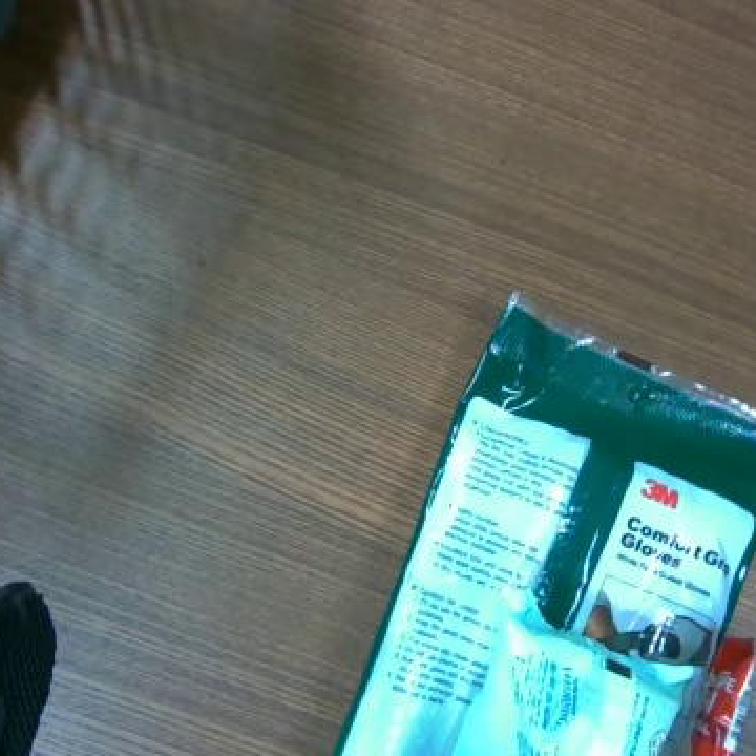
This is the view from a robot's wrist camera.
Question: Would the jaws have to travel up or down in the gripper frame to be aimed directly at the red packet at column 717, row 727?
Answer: down

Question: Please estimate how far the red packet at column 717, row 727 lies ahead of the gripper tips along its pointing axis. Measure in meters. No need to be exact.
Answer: 0.09

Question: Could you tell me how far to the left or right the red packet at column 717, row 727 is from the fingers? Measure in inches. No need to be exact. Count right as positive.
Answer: +4

